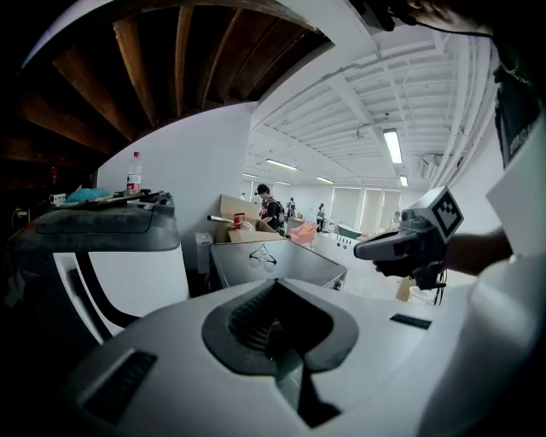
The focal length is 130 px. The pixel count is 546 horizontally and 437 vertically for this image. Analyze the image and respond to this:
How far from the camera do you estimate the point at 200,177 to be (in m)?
1.38

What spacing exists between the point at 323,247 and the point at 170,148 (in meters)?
4.09

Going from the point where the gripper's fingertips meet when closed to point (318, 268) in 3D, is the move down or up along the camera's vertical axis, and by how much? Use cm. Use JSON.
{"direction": "down", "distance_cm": 20.0}

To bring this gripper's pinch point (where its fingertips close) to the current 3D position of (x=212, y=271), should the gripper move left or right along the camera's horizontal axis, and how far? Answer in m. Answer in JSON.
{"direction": "left", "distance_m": 0.340}

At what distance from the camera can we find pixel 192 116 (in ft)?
3.63

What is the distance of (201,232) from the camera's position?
1.54 m

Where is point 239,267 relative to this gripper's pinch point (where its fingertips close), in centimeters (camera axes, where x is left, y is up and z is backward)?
(15.7, -16.2, -42.5)

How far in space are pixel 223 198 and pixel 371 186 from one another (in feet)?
20.57

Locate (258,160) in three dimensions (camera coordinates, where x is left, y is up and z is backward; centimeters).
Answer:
(54.7, 209.5, -436.0)

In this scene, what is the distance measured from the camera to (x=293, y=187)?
21.826ft

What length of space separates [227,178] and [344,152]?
308.9 centimetres

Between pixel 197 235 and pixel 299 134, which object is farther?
pixel 299 134

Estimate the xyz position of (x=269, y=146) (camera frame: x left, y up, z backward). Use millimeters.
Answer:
(120, 2057, -3390)

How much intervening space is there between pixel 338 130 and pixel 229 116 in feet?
6.47

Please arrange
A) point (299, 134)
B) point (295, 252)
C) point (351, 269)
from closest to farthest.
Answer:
point (295, 252) → point (299, 134) → point (351, 269)

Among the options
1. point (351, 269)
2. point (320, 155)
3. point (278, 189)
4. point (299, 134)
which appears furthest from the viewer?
point (278, 189)

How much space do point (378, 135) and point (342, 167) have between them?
8.326 feet

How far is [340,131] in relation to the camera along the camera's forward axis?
196.6 cm

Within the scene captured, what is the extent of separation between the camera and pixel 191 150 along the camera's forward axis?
48.68 inches

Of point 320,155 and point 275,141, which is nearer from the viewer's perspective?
point 275,141

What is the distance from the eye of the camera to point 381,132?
1.65 m

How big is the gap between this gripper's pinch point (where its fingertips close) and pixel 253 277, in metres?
0.42

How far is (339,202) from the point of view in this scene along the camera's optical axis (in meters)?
5.91

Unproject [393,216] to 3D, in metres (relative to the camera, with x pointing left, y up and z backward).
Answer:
(-4.945, 0.089, -4.175)

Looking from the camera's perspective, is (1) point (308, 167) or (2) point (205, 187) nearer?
(2) point (205, 187)

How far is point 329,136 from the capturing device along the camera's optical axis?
232.8cm

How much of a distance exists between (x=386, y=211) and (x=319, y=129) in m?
4.74
